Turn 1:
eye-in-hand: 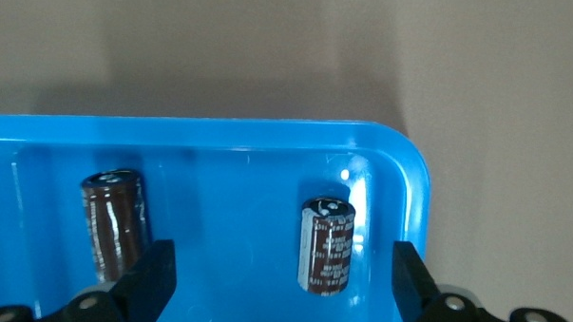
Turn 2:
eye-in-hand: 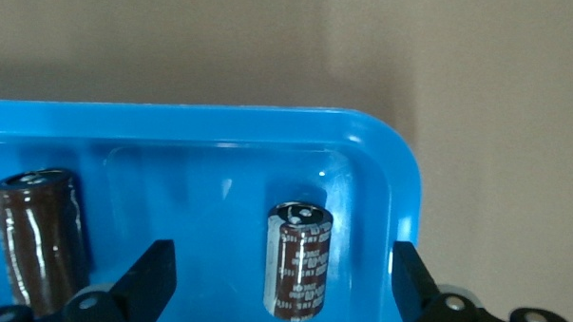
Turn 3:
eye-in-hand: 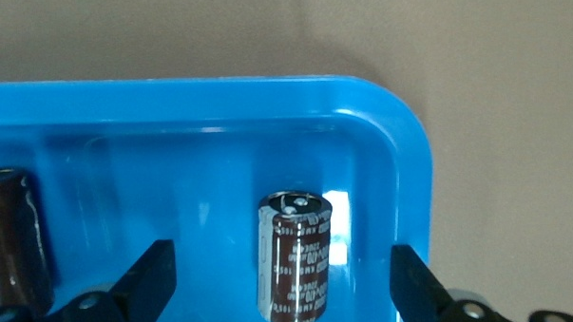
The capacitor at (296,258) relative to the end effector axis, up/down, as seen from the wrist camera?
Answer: up: 1.4cm
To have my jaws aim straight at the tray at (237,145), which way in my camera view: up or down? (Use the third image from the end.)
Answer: up
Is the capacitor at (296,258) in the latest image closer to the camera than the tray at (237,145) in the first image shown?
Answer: yes
